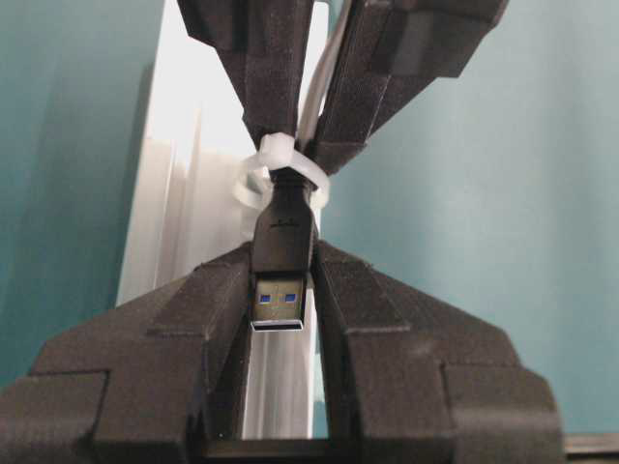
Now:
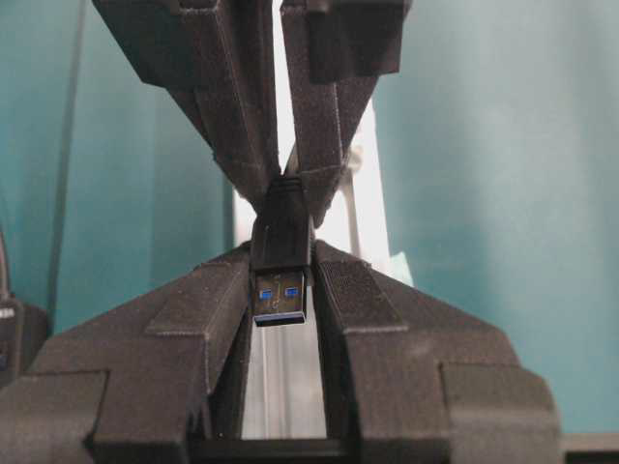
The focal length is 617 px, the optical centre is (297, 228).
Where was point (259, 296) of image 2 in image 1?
moved
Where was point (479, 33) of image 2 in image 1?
[467, 96]
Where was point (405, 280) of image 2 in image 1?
hidden
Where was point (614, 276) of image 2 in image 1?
[585, 424]
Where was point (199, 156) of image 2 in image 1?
[101, 181]
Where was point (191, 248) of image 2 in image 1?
[66, 302]
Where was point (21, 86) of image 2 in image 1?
out of view
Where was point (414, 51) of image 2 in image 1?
hidden
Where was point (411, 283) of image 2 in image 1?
hidden
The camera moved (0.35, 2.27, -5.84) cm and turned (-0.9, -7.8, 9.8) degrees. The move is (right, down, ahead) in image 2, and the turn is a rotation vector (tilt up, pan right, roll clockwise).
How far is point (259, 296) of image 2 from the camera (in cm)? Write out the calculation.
Match in image 1: it moved, so can't triangulate
Depth ≈ 14.8 cm
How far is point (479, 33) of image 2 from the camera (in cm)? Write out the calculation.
Match in image 1: (467, 96)
Lens distortion: small
With the camera's turn undone = (467, 96) rotated by (0.9, 7.8, -9.8) degrees = (534, 44)
Disparity in x = 534 − 479 = 55 px
Pixels from centre = 534 − 297 = 237 px
Depth = (focal length × move right − pixels from centre × move ahead) ÷ disparity = (617 × 0.35 − 237 × (-5.84)) ÷ 55 = (215.95 − (-1384.08)) ÷ 55 = 1600.03 ÷ 55 = 29.1 cm
